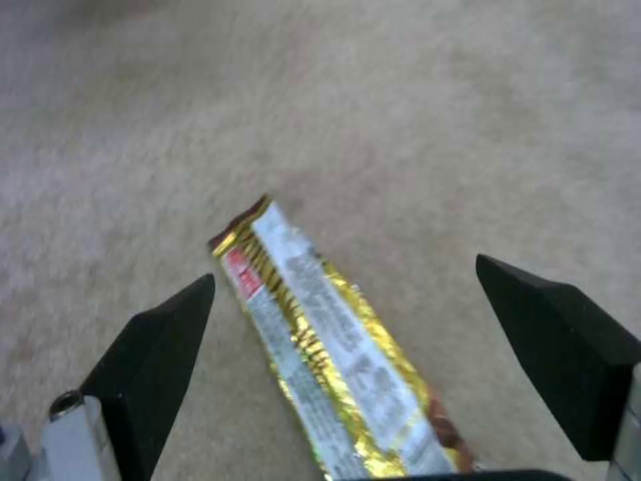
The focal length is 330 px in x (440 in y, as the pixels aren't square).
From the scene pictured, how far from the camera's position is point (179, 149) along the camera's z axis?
279mm

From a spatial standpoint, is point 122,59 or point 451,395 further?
point 122,59

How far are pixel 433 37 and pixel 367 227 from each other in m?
0.217

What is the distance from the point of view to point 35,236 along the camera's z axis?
237mm

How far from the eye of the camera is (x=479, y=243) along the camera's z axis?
0.818 ft

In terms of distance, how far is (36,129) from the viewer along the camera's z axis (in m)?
0.283

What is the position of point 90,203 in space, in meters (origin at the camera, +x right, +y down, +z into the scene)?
(-0.176, -0.019, 0.251)

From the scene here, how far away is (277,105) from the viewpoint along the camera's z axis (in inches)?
12.10

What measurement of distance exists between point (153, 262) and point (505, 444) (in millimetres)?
241

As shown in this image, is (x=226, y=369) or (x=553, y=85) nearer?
(x=226, y=369)

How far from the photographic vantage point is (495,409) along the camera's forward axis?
19.8 centimetres

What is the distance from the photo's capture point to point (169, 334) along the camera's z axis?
9.5 centimetres

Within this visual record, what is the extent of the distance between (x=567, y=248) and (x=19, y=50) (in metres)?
0.519

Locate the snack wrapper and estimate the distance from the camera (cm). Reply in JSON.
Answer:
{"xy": [327, 340], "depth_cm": 21.0}

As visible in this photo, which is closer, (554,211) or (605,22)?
(554,211)

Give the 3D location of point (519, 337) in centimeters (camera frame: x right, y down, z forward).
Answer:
(6.3, 2.4, 10.4)

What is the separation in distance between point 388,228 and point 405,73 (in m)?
0.151

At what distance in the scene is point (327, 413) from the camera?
193 mm
